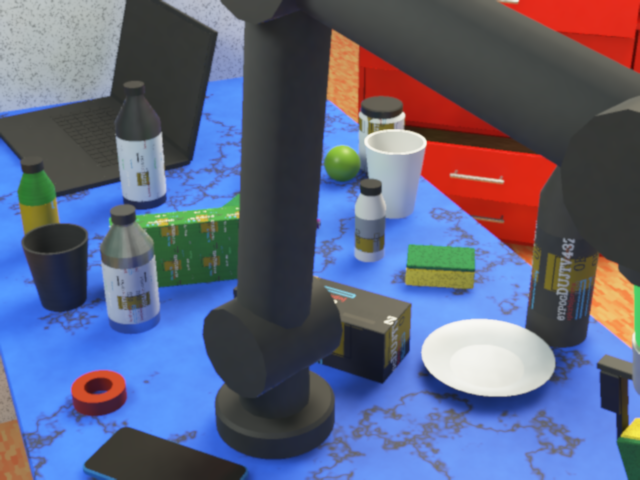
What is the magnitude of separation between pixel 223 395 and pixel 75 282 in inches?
12.08

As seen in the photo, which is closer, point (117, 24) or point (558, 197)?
point (558, 197)

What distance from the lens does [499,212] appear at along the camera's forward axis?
2876 mm

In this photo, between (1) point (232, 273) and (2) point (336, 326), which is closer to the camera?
(2) point (336, 326)

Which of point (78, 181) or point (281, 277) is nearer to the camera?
point (281, 277)

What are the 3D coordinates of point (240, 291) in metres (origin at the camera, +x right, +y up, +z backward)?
(-0.079, -0.051, -1.003)

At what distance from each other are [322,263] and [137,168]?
1.086 ft

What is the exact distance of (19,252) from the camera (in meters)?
1.442

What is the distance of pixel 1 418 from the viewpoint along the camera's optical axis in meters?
2.217

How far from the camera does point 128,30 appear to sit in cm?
188.8

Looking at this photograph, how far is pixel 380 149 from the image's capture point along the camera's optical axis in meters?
1.545

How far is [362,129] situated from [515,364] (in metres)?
0.571

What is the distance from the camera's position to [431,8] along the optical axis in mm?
699

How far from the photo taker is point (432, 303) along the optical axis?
1319mm

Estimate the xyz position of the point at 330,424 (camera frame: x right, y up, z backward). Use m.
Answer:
(0.011, -0.196, -1.078)

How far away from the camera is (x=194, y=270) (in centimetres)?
135.3

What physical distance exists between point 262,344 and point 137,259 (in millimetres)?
293
